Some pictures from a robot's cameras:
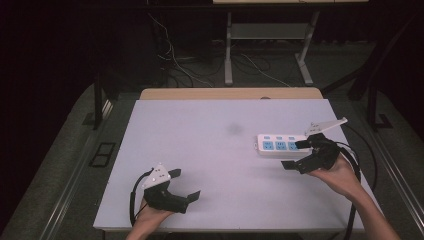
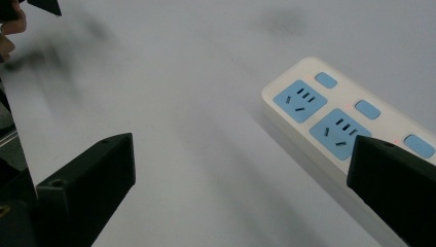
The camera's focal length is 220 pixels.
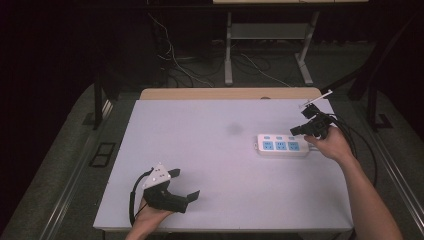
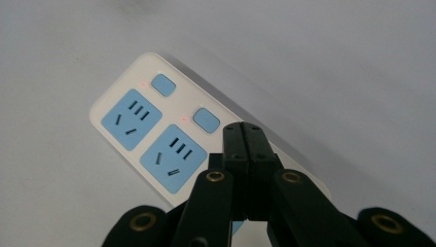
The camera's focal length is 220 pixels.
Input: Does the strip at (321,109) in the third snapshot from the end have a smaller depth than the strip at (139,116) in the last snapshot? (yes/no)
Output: no
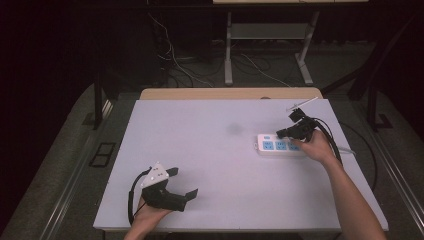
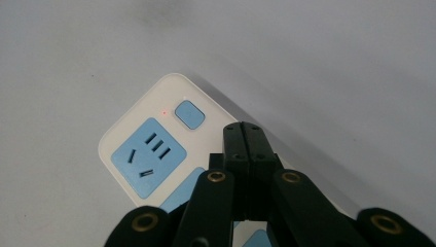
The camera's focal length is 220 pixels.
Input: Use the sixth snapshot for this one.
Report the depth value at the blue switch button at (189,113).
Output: 12.7 centimeters
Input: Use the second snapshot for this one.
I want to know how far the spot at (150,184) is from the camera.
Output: 21.5 centimeters
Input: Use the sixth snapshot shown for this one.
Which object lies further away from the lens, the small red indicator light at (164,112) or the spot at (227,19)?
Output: the spot at (227,19)
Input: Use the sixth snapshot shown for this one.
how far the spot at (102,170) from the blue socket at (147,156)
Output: 5.7 centimeters
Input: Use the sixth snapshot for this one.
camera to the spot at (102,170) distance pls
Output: 15.8 centimeters
